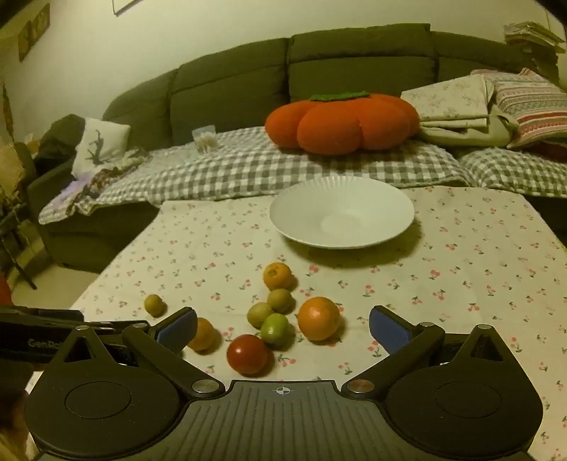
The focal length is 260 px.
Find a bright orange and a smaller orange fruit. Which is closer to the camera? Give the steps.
Bright orange: at (318, 318), depth ~ 23.1 cm
Smaller orange fruit: at (277, 276), depth ~ 30.0 cm
Depths: 23.1 < 30.0
Answer: bright orange
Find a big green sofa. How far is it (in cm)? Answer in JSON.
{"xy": [319, 67], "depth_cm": 85.5}
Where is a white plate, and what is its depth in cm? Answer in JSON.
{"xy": [342, 213], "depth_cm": 42.1}
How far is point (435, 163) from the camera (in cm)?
45.8
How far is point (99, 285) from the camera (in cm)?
38.1
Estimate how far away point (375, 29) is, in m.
0.743
